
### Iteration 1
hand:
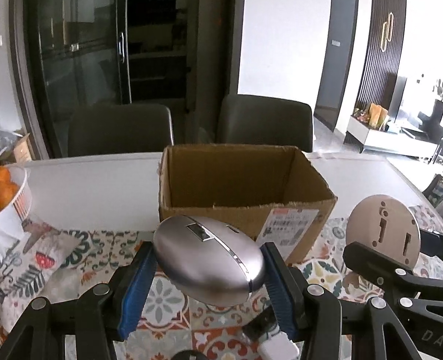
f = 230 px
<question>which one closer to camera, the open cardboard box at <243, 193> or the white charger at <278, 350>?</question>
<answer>the white charger</answer>
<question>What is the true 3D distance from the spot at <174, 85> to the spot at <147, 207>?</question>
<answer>approx. 2.875 m</answer>
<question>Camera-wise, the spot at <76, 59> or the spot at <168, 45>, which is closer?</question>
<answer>the spot at <76, 59></answer>
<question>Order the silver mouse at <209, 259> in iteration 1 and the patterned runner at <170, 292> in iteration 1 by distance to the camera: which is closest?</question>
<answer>the silver mouse</answer>
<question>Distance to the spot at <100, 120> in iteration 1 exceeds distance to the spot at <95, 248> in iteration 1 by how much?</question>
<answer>approx. 0.273 m</answer>

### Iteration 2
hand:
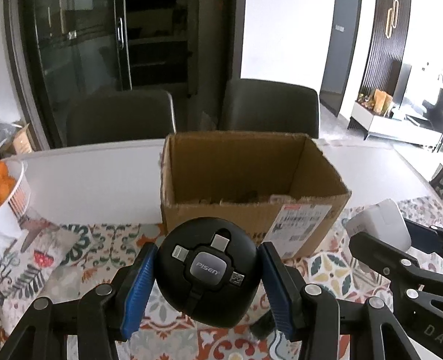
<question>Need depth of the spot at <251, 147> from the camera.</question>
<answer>approx. 0.361 m</answer>
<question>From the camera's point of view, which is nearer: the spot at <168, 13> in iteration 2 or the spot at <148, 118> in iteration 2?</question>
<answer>the spot at <148, 118> in iteration 2</answer>

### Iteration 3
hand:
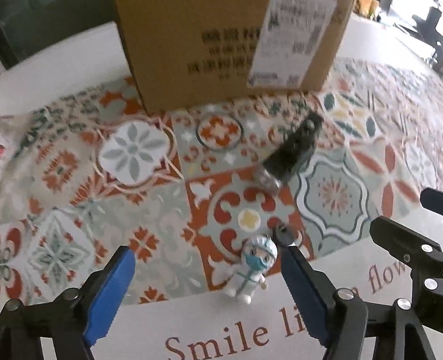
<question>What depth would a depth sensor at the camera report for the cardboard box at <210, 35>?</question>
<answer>approx. 0.173 m</answer>

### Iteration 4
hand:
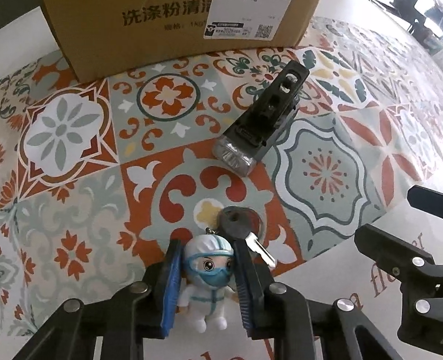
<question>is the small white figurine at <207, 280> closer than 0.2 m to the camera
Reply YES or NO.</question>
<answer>YES</answer>
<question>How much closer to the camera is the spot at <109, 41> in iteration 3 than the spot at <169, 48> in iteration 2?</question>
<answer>2.253 m</answer>

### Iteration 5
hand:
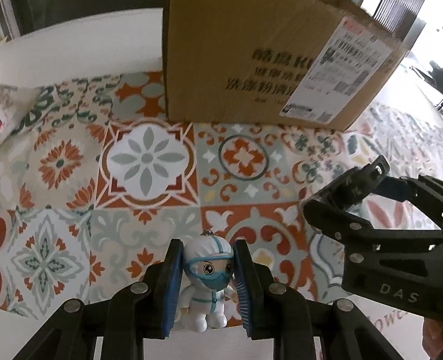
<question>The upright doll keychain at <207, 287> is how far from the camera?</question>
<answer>approx. 0.097 m</answer>
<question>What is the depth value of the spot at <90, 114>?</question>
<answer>approx. 0.218 m</answer>
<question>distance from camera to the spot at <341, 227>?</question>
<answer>approx. 0.119 m</answer>

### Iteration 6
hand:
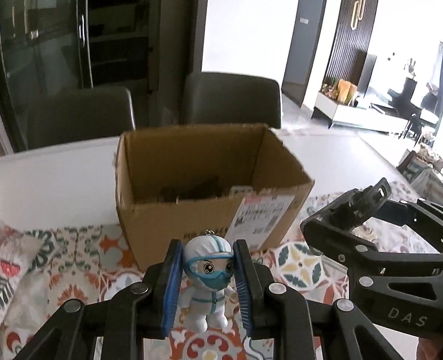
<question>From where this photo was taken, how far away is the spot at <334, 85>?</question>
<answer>approx. 2.441 m</answer>
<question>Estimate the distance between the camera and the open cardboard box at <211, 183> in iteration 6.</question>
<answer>approx. 0.411 m</answer>
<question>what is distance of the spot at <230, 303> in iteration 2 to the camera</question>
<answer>approx. 0.095 m</answer>
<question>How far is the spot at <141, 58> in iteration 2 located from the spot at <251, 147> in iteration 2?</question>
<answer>approx. 2.999 m</answer>
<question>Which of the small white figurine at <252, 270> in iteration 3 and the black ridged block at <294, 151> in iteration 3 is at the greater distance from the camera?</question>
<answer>the black ridged block</answer>
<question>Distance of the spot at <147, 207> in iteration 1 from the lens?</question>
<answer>approx. 0.458 m</answer>
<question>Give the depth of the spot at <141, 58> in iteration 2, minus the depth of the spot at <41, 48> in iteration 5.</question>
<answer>2.345 m</answer>
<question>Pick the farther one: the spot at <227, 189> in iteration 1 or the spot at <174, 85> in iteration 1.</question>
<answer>the spot at <174, 85> in iteration 1</answer>
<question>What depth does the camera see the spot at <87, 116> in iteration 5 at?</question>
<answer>approx. 0.216 m</answer>
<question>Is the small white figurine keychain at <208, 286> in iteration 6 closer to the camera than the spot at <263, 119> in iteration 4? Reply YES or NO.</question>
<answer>YES</answer>
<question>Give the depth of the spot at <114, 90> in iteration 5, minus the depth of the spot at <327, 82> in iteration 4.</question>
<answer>0.041 m</answer>
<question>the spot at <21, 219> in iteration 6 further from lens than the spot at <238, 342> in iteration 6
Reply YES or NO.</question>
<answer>YES</answer>
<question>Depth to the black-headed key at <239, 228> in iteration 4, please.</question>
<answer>approx. 0.126 m</answer>
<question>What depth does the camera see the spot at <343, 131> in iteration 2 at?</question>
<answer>approx. 2.513 m</answer>
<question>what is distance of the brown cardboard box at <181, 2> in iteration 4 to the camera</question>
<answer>approx. 0.130 m</answer>
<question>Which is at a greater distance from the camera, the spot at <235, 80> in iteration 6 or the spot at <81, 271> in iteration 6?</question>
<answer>the spot at <235, 80> in iteration 6</answer>
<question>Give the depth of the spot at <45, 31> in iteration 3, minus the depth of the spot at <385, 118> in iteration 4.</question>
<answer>0.182 m</answer>
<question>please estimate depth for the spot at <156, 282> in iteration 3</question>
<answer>approx. 0.162 m</answer>
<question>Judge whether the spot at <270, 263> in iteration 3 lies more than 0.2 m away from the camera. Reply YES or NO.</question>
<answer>NO</answer>
